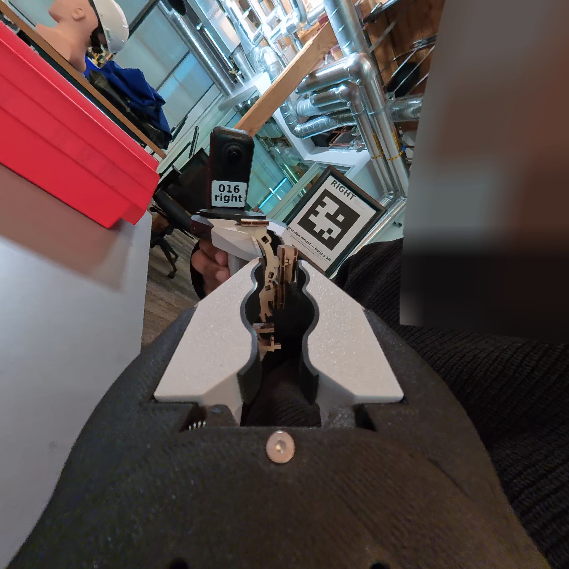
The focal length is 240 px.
Could you check which is nearer to the camera, the red bin at x=61, y=138 or the small stacked block at x=287, y=261?
Answer: the small stacked block
Of the point at x=330, y=108 and the framed marker sign at x=332, y=221, which is a longer way from the camera?
Answer: the point at x=330, y=108
What's the camera depth reading for the point at x=294, y=52, in meters? Roughly is fine.
Answer: ~3.3 meters
Check whether the distance from the camera to the point at x=295, y=141 is below 8 meters.
Answer: yes
Give me the depth of the point at x=364, y=109. Give it in meters. Roughly is fine.
Answer: ~2.4 meters
How far is the point at x=294, y=52 to the framed marker sign at x=332, y=221, in meters? Roughly is fine.
Answer: ~4.0 meters
Please give distance of the small stacked block at x=287, y=261 from the red bin at x=61, y=138. Give it in meters. Roughly is fine.
Answer: ~0.3 meters
